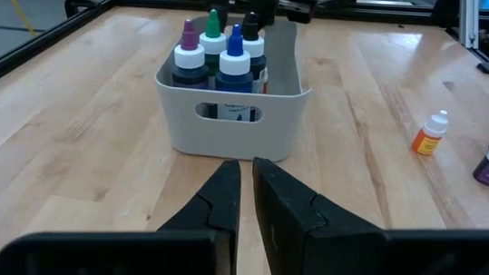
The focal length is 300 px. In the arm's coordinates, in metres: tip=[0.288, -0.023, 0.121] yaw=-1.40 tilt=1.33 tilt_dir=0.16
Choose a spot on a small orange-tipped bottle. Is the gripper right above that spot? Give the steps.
Small orange-tipped bottle: at (428, 137)
Spot straight below the gripper: below the picture
Offset right in the picture ≈ 0.205 m
Offset up in the picture ≈ 0.147 m
Picture right, in the arm's axes = (cos(yaw), sin(yaw)) = (cos(-1.40), sin(-1.40)) = (0.170, -0.985)
Picture up, in the arm's axes = (-sin(yaw), cos(yaw)) = (0.985, 0.170)
Move = offset right * picture right + offset up * picture up = 0.205 * (0.170, -0.985) + 0.147 * (0.985, 0.170) = (0.180, -0.177) m
New position = tip + move = (0.288, -0.023) + (0.180, -0.177) = (0.468, -0.200) m
Length of the move = sqrt(0.180^2 + (-0.177)^2) = 0.252 m
Lined up (within 0.02 m)? 0.252 >= 0.02, so no
